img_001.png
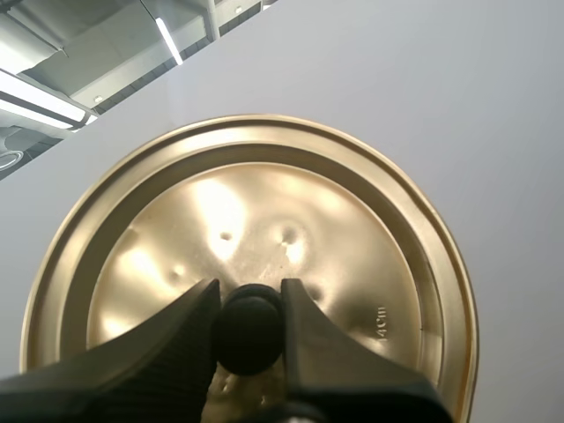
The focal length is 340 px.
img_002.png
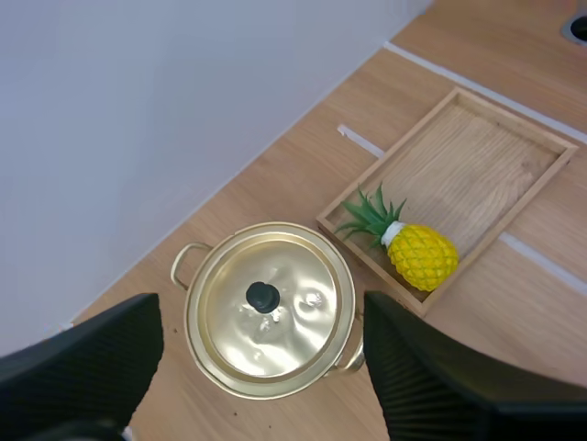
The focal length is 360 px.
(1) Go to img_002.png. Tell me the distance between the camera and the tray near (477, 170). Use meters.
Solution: 0.427
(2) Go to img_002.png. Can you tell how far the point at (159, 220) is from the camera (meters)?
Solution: 0.465
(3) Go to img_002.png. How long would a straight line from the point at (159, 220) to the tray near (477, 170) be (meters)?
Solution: 0.404
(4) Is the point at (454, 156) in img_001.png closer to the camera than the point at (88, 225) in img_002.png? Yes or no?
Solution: Yes.
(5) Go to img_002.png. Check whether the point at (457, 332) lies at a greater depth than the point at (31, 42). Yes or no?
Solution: Yes.
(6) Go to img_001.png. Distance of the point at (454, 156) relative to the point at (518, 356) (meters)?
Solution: 0.160
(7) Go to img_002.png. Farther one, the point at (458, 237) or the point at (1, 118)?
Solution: point at (458, 237)
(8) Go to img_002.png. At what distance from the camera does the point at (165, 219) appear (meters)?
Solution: 0.471
